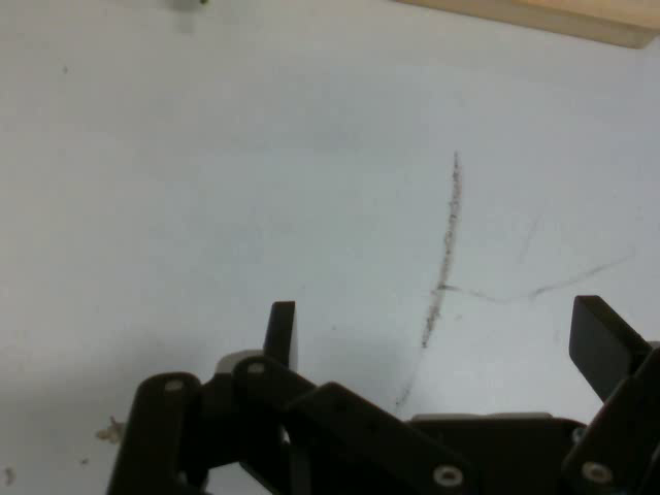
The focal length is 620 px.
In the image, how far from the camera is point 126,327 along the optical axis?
26.9 centimetres

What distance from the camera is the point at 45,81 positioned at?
0.291m

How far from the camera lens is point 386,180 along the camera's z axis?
0.302 meters

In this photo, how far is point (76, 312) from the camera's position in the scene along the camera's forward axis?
0.880 feet

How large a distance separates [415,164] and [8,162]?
0.610 ft

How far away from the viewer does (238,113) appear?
0.300 metres

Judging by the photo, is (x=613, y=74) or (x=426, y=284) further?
(x=613, y=74)

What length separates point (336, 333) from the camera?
281 mm

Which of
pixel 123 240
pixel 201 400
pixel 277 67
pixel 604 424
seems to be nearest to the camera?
pixel 604 424

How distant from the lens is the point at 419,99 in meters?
0.315

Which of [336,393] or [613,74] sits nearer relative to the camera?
[336,393]

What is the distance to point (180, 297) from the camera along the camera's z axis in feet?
0.904

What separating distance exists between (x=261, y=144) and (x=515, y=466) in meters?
0.221

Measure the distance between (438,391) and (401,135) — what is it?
124 millimetres

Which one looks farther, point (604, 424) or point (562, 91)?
point (562, 91)

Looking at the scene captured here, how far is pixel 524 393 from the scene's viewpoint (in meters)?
0.285

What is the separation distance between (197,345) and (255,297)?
3.2 cm

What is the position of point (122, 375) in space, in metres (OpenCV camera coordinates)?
(-0.088, 0.055, 0.265)

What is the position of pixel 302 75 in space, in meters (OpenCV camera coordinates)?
(-0.014, -0.085, 0.310)

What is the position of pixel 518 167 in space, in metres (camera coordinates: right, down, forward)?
(0.094, -0.039, 0.312)

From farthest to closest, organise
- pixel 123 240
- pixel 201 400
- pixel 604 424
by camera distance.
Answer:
1. pixel 123 240
2. pixel 201 400
3. pixel 604 424

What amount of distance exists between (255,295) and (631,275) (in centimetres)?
18.2

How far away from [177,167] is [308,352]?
0.342 ft
